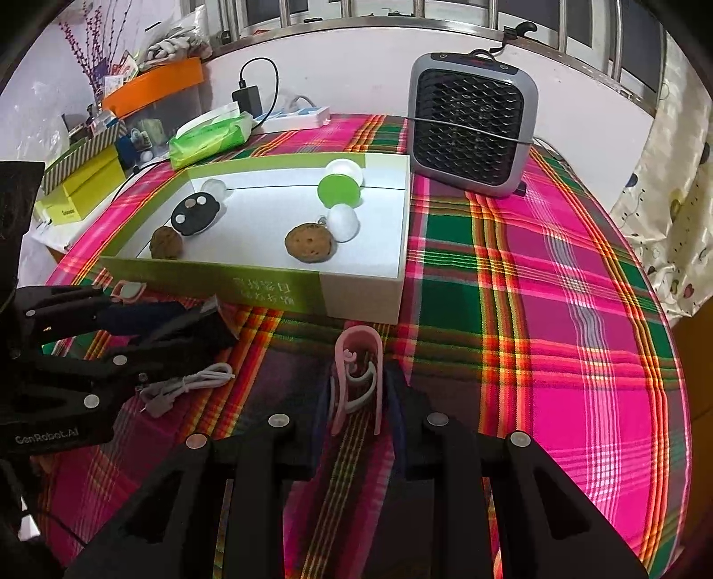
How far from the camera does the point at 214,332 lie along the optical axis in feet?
0.424

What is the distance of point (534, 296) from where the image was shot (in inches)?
6.01

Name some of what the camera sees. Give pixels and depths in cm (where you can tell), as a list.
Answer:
- green-rimmed white tray (276, 287): 13.6 cm
- plaid cloth (557, 312): 14.3 cm
- pink clip (359, 374): 12.3 cm
- white cable (192, 385)
- grey fan heater (473, 125): 18.2 cm

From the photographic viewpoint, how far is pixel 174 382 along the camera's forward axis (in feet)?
0.379

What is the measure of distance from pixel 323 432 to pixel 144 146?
28.81 inches

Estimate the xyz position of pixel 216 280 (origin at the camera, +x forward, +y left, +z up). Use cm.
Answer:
(14.0, 7.8, 1.0)

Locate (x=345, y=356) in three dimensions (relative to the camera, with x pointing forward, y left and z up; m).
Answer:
(0.122, 0.004, -0.026)

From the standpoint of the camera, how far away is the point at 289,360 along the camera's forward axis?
13.5 cm

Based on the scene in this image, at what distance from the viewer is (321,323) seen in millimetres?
149

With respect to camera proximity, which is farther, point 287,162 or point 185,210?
point 287,162

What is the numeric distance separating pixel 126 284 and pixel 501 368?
0.246 m

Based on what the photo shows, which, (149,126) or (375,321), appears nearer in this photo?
(375,321)

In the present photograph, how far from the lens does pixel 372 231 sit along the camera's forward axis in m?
0.194

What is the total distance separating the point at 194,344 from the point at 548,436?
0.183 meters

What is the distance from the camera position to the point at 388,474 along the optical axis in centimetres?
9.9

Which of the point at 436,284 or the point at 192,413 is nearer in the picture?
the point at 192,413

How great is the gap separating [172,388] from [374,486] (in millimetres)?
109

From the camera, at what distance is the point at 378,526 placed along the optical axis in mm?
83
